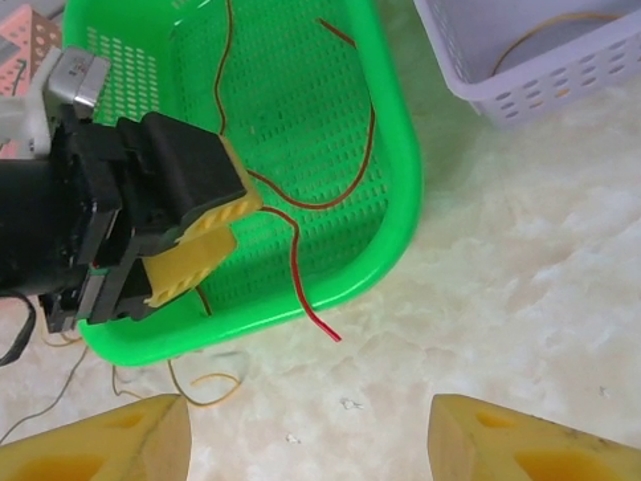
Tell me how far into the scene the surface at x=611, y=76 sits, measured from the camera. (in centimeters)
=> ~29.8 cm.
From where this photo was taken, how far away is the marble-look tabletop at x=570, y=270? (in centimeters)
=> ~30.5 cm.
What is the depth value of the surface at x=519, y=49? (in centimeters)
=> ~34.0 cm.
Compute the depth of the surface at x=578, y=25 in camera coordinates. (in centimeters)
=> ~32.6 cm.
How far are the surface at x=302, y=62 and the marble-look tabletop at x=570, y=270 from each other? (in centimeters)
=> ~25.8 cm.
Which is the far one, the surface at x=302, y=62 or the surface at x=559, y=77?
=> The surface at x=302, y=62.
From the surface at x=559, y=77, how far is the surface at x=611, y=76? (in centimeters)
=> ~4.1 cm.
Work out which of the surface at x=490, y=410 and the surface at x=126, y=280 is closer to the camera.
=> The surface at x=490, y=410.
